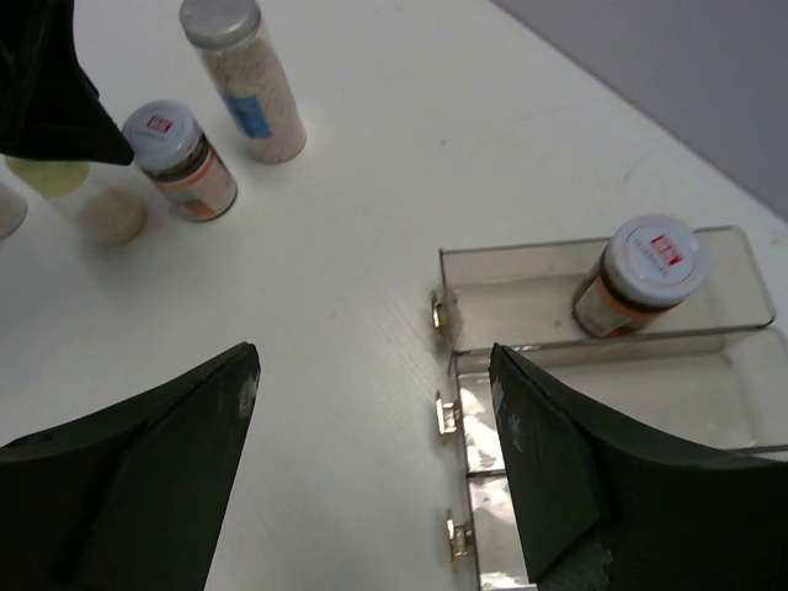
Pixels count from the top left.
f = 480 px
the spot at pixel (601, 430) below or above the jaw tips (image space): Below.
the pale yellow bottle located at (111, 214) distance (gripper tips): 0.385 m.
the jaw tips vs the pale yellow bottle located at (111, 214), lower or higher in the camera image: Lower.
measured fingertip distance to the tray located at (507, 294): 0.283 m.
